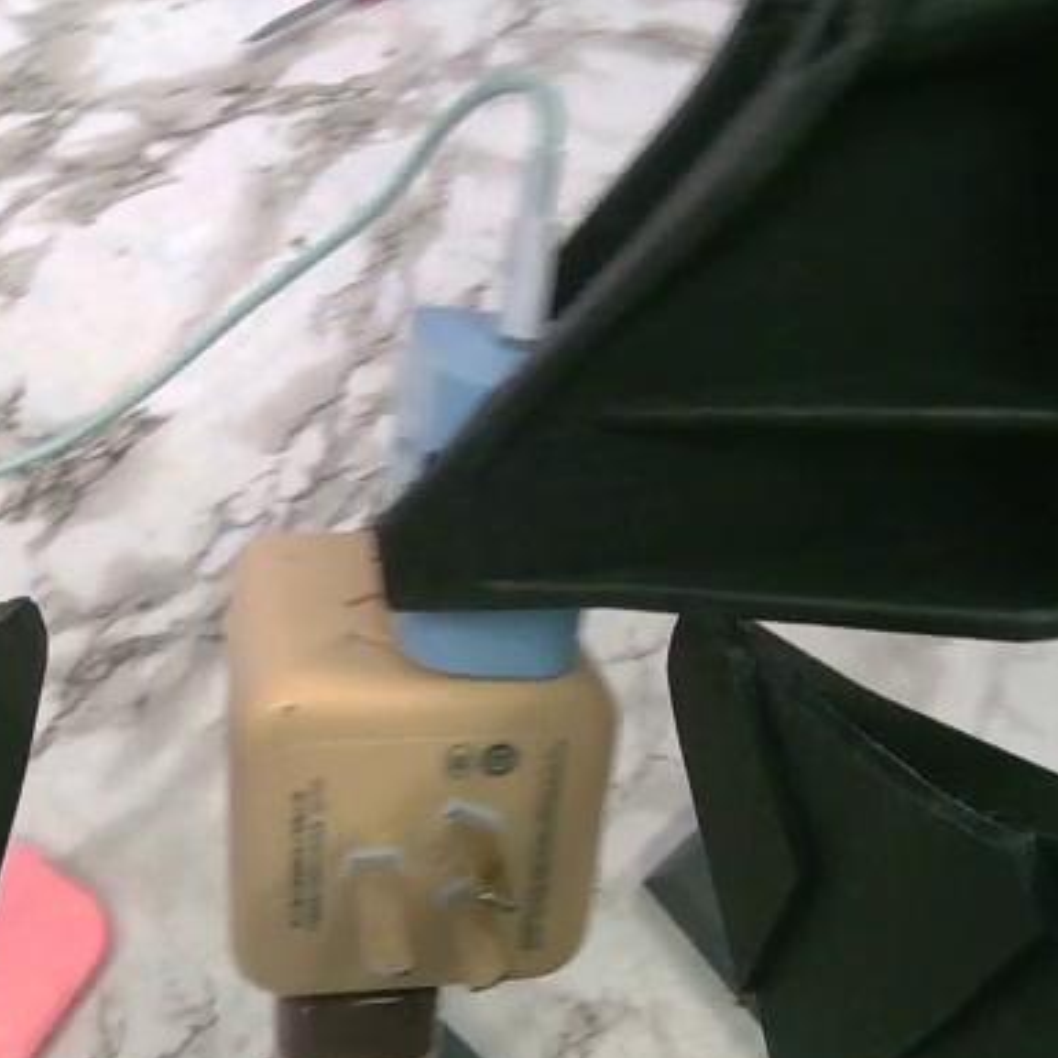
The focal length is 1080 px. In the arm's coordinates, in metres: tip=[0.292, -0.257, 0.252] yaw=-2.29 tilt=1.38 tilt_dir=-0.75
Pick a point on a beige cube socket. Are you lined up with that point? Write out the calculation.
Beige cube socket: pixel (413, 812)
Where the gripper would land if lowered vertically: (364, 630)
Error right in the picture ≈ 0.009 m
Error up in the picture ≈ -0.021 m
Picture right, in the arm's axes = (cos(yaw), sin(yaw)) = (cos(-2.29), sin(-2.29)) = (-0.659, -0.752)
Picture up, in the arm's axes = (-sin(yaw), cos(yaw)) = (0.752, -0.659)
Move = error right × picture right + error up × picture up = 0.009 × (-0.659, -0.752) + (-0.021) × (0.752, -0.659) = (-0.022, 0.007) m
Target = tip + move = (0.292, -0.257) + (-0.022, 0.007) = (0.270, -0.250) m
Length of the move = √((-0.022)² + 0.007²) = 0.023 m
Lined up (within 0.02 m)? 0.023 ≥ 0.02, so no
